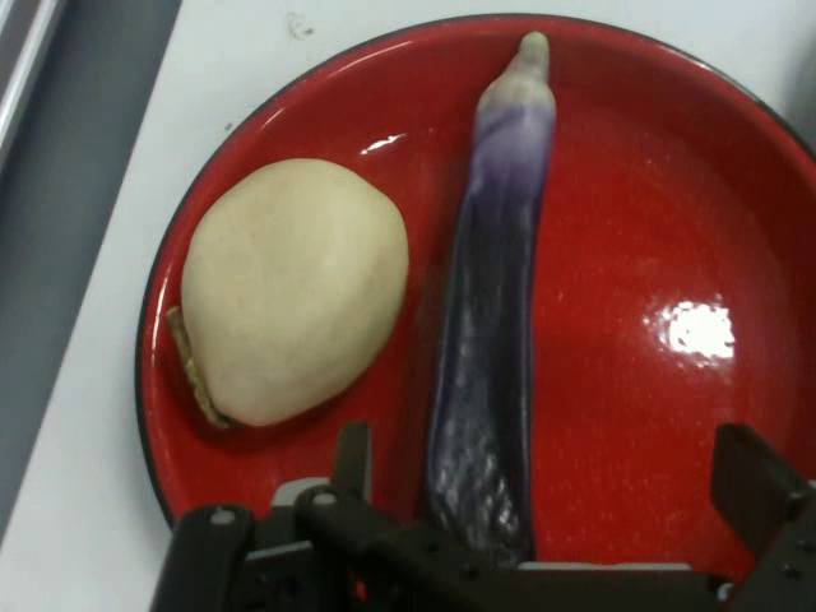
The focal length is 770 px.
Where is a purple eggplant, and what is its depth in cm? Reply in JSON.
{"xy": [491, 357], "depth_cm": 25.0}
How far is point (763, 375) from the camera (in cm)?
27.1
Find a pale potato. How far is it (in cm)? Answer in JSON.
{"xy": [295, 292], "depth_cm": 24.0}
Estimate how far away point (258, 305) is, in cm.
24.2
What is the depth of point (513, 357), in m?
0.250
